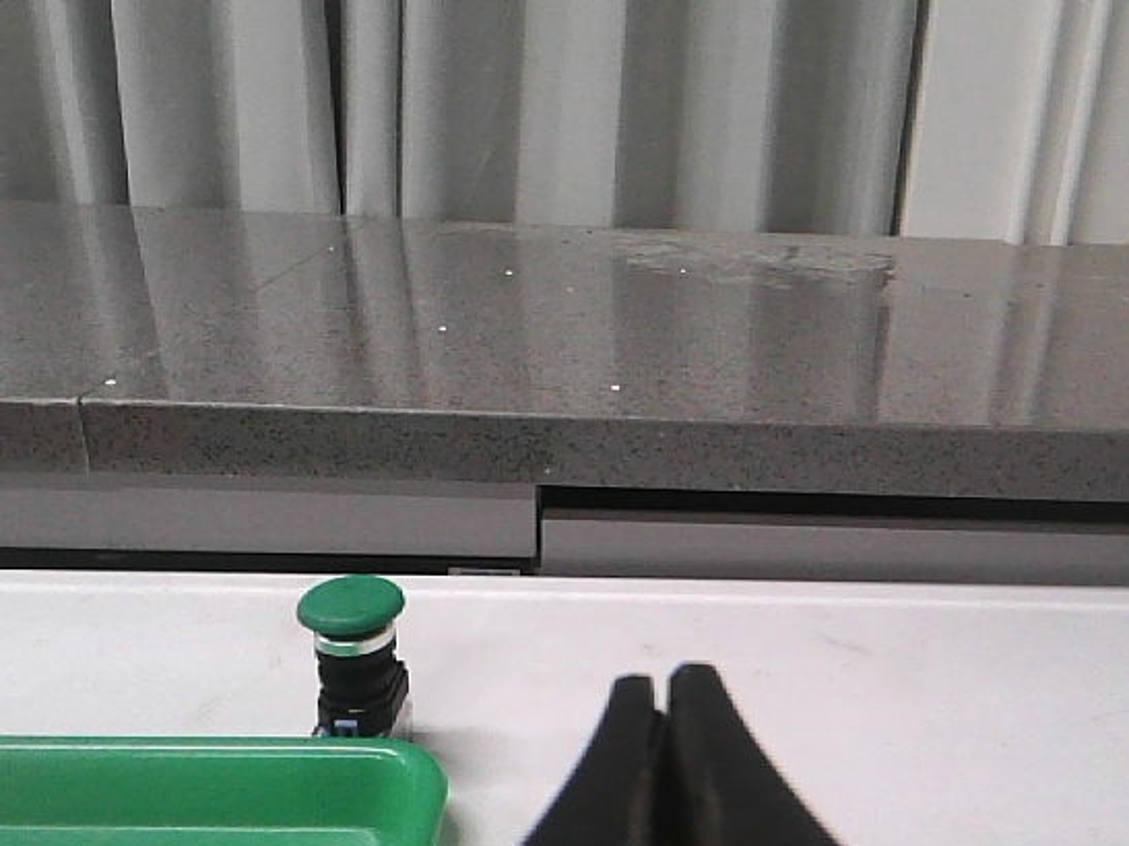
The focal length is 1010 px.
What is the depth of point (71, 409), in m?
0.514
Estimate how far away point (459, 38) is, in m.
1.037
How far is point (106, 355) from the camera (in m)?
0.585
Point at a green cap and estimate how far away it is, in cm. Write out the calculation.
Location: (351, 607)
Edge pixels: (298, 607), (403, 607)
Span in pixels = 403 - 298 = 105 px
Physical span ≈ 3.8 cm
Depth = focal length · physical span / span in pixels = 1010 · 3.8 / 105 = 36.6 cm
